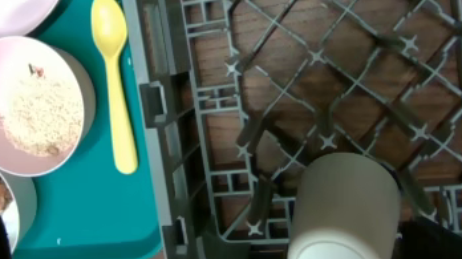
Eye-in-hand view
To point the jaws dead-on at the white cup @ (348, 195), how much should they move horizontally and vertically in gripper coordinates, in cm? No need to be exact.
9 cm right / 11 cm down

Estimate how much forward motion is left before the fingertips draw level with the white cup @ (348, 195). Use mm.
About 148 mm

